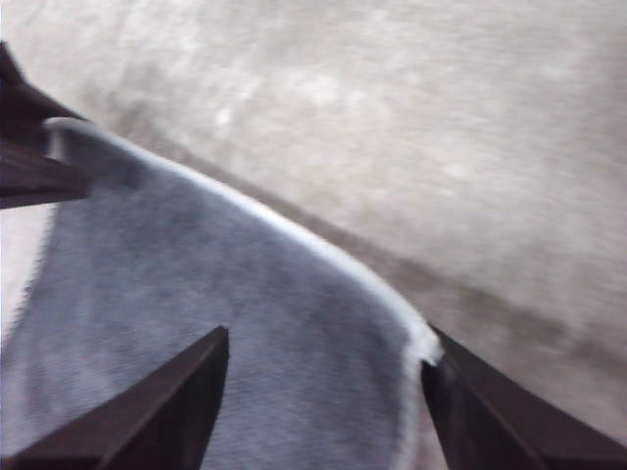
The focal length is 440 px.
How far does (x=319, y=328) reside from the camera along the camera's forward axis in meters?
0.154

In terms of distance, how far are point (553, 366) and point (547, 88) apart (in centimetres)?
8.4

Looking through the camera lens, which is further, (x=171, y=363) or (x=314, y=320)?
(x=314, y=320)

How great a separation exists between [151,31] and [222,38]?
0.214 ft

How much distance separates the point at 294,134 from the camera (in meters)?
0.187

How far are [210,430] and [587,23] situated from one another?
161 mm

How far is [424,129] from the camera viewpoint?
15.7 cm

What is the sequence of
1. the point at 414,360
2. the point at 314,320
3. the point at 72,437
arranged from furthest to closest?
1. the point at 314,320
2. the point at 414,360
3. the point at 72,437

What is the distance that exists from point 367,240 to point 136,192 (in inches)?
5.02

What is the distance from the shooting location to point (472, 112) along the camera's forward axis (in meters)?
0.149

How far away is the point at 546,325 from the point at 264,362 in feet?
0.314

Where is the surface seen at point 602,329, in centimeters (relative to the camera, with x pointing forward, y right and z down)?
(11.6, 7.3, 2.5)

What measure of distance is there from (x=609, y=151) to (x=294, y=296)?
10.9 centimetres

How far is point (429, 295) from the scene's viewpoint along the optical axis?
0.141 meters

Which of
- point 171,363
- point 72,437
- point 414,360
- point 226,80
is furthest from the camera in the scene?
point 226,80

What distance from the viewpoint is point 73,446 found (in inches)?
2.73

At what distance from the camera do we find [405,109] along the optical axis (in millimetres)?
163

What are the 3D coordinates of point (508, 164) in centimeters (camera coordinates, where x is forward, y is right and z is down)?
(13.9, 5.8, -2.2)

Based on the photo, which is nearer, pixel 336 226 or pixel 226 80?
pixel 336 226

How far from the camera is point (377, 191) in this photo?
160 mm

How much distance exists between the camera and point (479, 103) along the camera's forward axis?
0.489ft

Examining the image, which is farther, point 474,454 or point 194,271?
point 194,271

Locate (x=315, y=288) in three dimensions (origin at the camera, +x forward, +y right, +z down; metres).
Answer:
(0.159, -0.002, 0.020)
